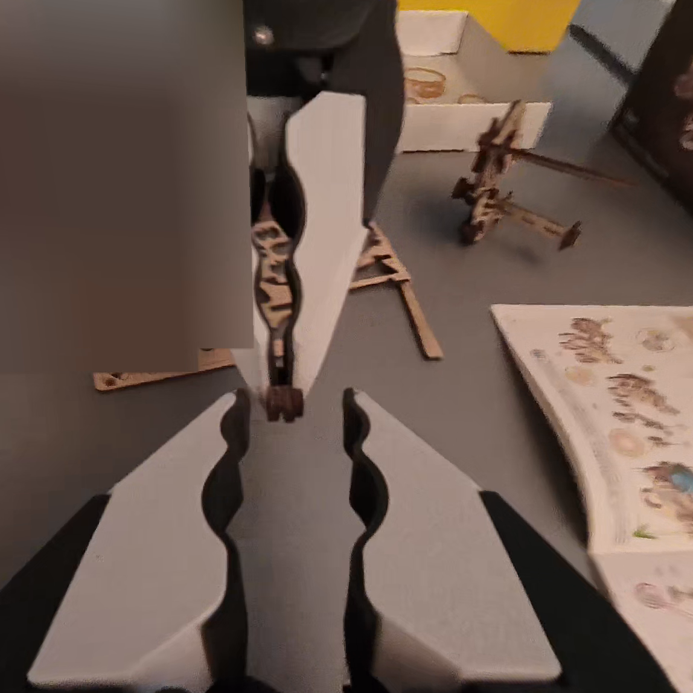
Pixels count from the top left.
Operator: Range to the spot at pixel 21,629? Tell me briefly.
Robot: About 5.8 cm from the camera.
Operator: From the spot at pixel 603,104, how far is the spot at pixel 544,214? Tell me briefly.
Robot: Roughly 20.9 cm in a straight line.
Operator: The spot at pixel 603,104 is less than 20 cm from camera, true?
Robot: No.
Operator: I need to know: is the spot at pixel 544,214 over 30 cm from the camera?
Robot: Yes.
Operator: What is the true 3D distance from the spot at pixel 21,629 to the spot at pixel 258,524? Tell me briefly.
Robot: Somewhere around 13.6 cm.
